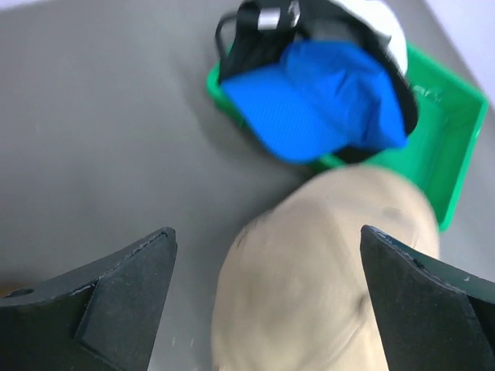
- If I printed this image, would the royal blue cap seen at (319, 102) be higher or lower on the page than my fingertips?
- Higher.
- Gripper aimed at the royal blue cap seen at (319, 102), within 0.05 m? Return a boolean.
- False
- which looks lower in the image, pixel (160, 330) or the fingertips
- Pixel (160, 330).
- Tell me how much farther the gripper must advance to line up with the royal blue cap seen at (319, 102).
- Around 25 cm.
